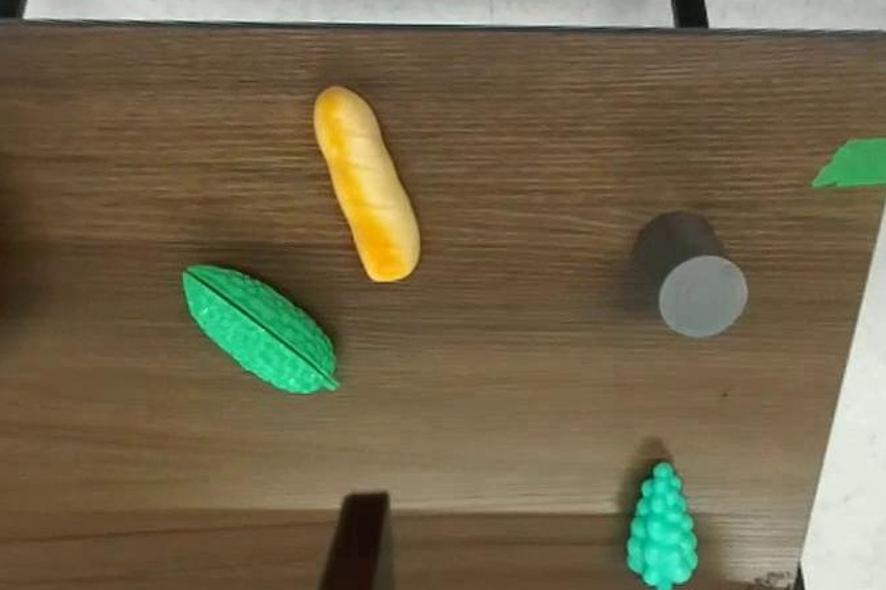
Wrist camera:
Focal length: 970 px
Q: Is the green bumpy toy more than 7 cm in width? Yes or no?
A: No.
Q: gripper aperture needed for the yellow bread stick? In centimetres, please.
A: 3.2
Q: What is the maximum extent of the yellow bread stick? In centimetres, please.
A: 10.1
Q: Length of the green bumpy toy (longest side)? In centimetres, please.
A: 9.7
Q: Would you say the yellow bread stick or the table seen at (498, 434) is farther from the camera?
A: table
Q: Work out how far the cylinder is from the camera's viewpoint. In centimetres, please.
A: 47.8
